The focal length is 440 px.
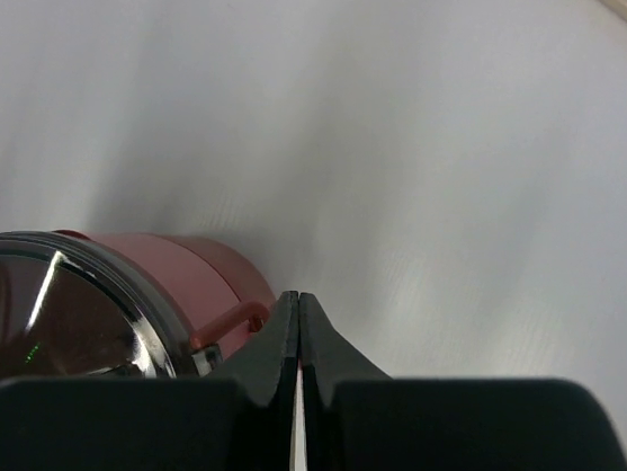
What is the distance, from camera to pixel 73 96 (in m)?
0.337

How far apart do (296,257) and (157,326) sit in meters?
0.180

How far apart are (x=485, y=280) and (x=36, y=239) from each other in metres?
0.268

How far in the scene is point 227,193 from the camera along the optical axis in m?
0.325

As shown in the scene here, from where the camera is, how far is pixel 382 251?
313 mm

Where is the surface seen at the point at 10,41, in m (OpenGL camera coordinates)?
(-0.239, 0.153, -0.342)

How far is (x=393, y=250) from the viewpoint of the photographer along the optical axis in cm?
31.3

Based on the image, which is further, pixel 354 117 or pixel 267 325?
pixel 354 117

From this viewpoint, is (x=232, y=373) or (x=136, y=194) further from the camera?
(x=136, y=194)

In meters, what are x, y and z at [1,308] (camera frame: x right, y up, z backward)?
(-0.115, -0.027, -0.158)

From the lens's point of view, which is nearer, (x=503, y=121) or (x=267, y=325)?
(x=267, y=325)

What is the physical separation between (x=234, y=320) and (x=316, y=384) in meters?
0.097

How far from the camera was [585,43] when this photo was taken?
0.299m

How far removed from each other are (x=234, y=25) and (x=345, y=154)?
126mm

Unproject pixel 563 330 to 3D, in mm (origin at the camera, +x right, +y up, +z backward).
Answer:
(171, -65, -301)

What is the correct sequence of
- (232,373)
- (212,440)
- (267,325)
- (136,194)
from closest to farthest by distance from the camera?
1. (212,440)
2. (232,373)
3. (267,325)
4. (136,194)

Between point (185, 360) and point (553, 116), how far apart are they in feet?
0.934

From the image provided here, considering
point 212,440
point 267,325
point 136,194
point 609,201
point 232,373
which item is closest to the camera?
point 212,440

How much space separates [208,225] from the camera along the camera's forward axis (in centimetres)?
32.6

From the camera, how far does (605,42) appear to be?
29.8cm

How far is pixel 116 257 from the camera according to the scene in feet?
0.518

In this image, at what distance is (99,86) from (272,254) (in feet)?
0.611

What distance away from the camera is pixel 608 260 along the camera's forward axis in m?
0.298
